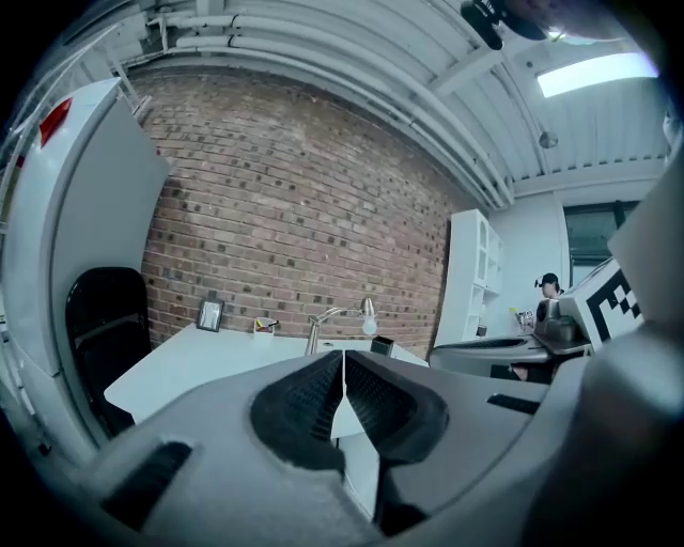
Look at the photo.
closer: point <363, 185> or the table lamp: the table lamp
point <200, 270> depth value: 63.6 cm
